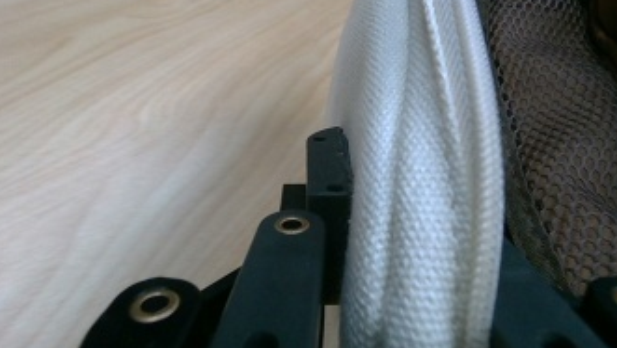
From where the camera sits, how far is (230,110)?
267mm

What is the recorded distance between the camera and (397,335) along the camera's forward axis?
0.066 metres

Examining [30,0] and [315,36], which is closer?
[30,0]

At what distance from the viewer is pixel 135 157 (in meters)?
0.224

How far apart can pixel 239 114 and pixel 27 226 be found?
0.431ft

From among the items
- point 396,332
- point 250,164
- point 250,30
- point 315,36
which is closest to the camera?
point 396,332

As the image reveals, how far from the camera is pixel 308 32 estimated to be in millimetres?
350

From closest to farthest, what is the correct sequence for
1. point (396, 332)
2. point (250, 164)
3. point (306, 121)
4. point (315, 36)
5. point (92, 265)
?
point (396, 332), point (92, 265), point (250, 164), point (306, 121), point (315, 36)

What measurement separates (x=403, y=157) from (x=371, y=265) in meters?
0.021

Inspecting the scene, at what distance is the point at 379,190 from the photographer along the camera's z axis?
0.077 meters

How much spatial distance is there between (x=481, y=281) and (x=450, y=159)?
0.023 m

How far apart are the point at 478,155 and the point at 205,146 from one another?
196 mm

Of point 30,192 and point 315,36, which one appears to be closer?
point 30,192

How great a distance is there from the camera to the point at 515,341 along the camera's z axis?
0.176 feet

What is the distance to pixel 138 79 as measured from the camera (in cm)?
25.6

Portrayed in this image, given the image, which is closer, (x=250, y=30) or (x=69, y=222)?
(x=69, y=222)

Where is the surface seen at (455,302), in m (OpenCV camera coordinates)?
(0.024, 0.021, 0.065)

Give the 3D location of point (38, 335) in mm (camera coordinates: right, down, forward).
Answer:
(-108, 65, 165)

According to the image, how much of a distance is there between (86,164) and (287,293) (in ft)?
0.619

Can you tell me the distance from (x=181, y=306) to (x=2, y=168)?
186 millimetres

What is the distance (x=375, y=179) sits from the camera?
0.078 metres

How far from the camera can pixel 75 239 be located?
19.0cm

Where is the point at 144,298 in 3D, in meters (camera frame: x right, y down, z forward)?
(-0.026, 0.020, 0.065)
